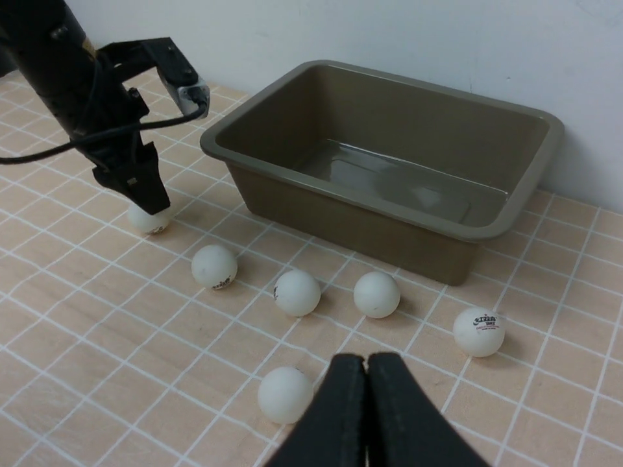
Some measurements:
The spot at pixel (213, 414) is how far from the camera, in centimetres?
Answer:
Its depth is about 44.1 centimetres.
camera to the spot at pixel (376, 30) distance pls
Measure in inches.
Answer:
Around 26.0 inches.
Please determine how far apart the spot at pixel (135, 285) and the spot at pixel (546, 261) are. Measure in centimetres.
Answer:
About 38.6 centimetres, straight-line.
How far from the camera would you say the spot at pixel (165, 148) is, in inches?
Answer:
About 28.7 inches from the camera.
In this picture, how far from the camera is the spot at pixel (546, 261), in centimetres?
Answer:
It's about 55.3 centimetres away.
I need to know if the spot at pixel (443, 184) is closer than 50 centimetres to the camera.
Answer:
Nope.
